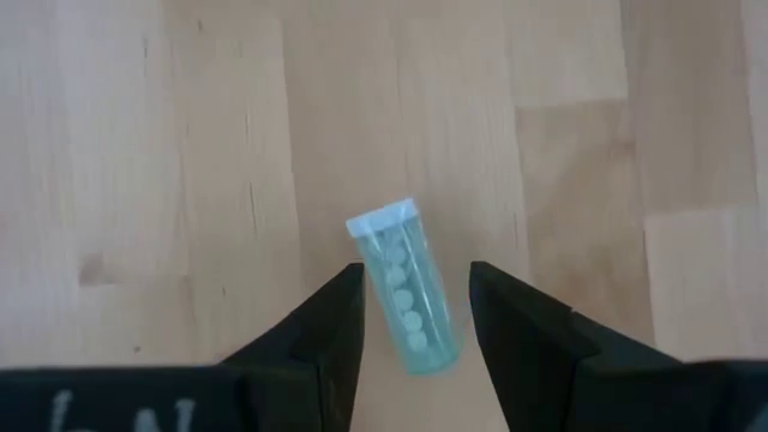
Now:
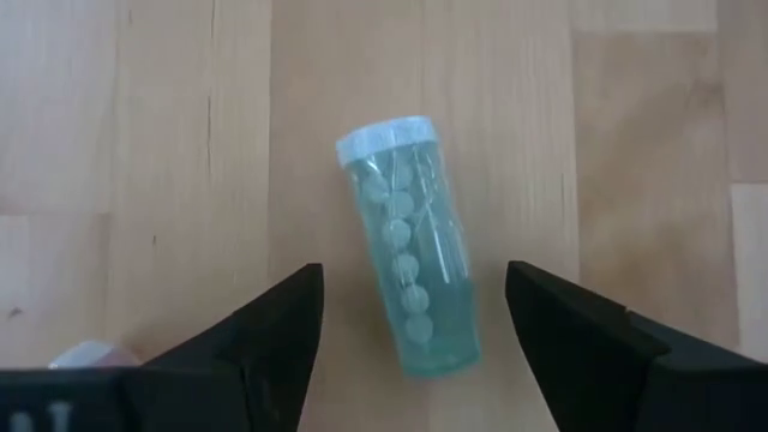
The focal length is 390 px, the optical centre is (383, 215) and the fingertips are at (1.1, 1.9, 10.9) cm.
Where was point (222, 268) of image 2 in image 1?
[273, 306]
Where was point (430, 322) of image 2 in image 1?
[424, 336]
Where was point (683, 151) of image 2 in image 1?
[606, 194]
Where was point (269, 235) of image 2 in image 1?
[303, 280]
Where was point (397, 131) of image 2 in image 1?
[389, 215]
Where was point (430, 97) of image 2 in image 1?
[412, 172]
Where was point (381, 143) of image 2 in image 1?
[378, 224]
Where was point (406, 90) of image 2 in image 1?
[393, 170]
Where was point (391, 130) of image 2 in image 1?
[385, 215]
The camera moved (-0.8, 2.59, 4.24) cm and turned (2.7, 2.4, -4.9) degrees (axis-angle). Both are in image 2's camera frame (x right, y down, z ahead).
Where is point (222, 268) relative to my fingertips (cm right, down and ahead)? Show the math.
Match in image 1: (273, 306)
Lens distortion: small
Corrected for the turn = (273, 306) rotated by (-2.7, -2.4, 4.9) degrees = (245, 316)
Shift in y = 316 - 268 = 48 px
Pixels from centre = 316 - 215 = 101 px
Depth = (focal length * move down - pixels from centre * move ahead) / shift = (390 * 2.59 - 101 * 4.24) / 48 = (1010.1 - 428.24) / 48 = 581.86 / 48 = 12.1 cm
Right of the camera = (x - centre x) * depth / focal length = (222 - 383) * 12.1 / 390 = -5.0 cm
Down from the camera = (y - centre y) * depth / focal length = (268 - 215) * 12.1 / 390 = 1.6 cm
Offset = (right, down, depth) - fingertips = (-5.0, 1.6, 12.1) - (1.1, 1.9, 10.9) = (-6.1, -0.3, 1.2) cm
Between the fingers? no
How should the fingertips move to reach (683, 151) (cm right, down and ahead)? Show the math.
Match in image 1: (606, 194)
Lens distortion: small
Corrected for the turn = (606, 194) rotated by (-2.7, -2.4, 4.9) degrees = (585, 231)
Shift in x = 585 - 683 = -98 px
Pixels from centre = 585 - 383 = 202 px
Depth = (focal length * move right - pixels from centre * move ahead) / shift = (390 * (-0.8) - 202 * 4.24) / (-98) = (-312 - 856.48) / (-98) = -1168.48 / (-98) = 11.9 cm
Right of the camera: about 9.3 cm
Down from the camera: about -2.0 cm
Offset = (right, down, depth) - fingertips = (9.3, -2.0, 11.9) - (1.1, 1.9, 10.9) = (8.2, -3.9, 1.0) cm
Between the fingers? no
